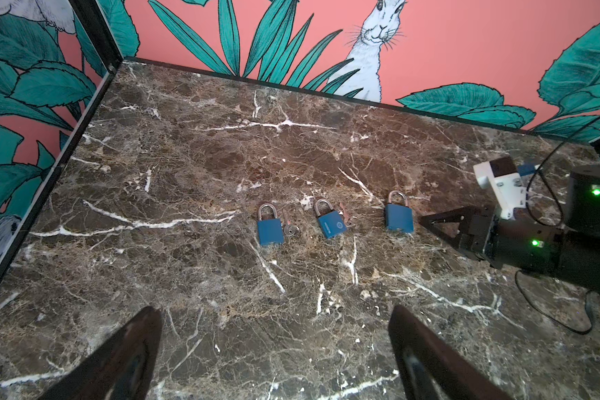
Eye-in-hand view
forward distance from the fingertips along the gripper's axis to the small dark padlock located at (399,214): 27.2 centimetres.
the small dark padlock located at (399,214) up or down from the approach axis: Down.
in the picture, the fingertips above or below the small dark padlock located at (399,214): Below.
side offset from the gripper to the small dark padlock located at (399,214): Right: 21.9 centimetres.
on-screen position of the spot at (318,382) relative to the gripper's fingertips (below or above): Below.
